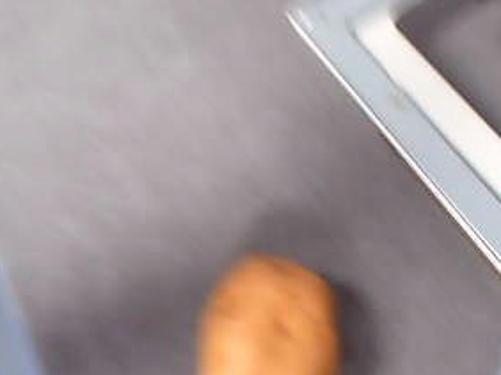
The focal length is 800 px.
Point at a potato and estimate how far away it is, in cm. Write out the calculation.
Location: (269, 356)
Opposite edges: (198, 357), (341, 357)
Span in the image = 341 - 198 = 143 px
True span ≈ 6.9 cm
Depth = focal length × true span / span in the image = 800 × 6.9 / 143 = 38.6 cm
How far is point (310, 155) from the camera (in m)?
0.45
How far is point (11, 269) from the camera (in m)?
0.47
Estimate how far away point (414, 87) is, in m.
0.42
